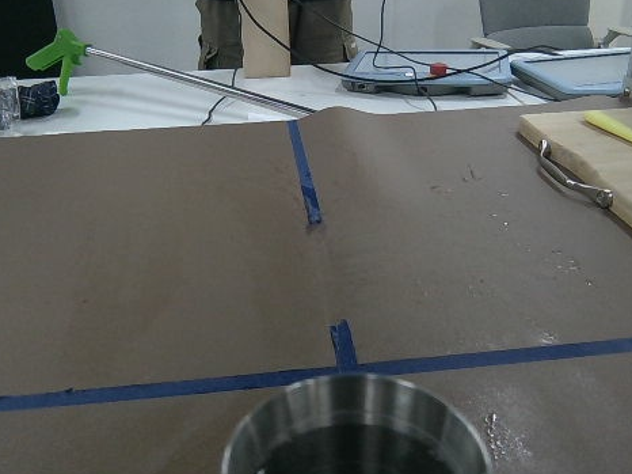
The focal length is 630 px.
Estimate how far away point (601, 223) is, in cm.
43.8
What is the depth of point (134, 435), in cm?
27.7
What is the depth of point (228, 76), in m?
1.275
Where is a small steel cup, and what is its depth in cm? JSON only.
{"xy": [345, 450], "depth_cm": 15.9}
